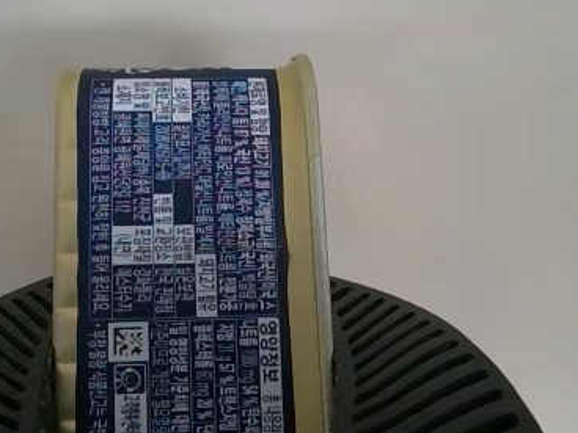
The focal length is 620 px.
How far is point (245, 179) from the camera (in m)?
0.105
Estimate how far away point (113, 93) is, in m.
0.106
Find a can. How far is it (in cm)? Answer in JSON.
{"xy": [193, 320], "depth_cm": 10.1}
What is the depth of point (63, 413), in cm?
9.8
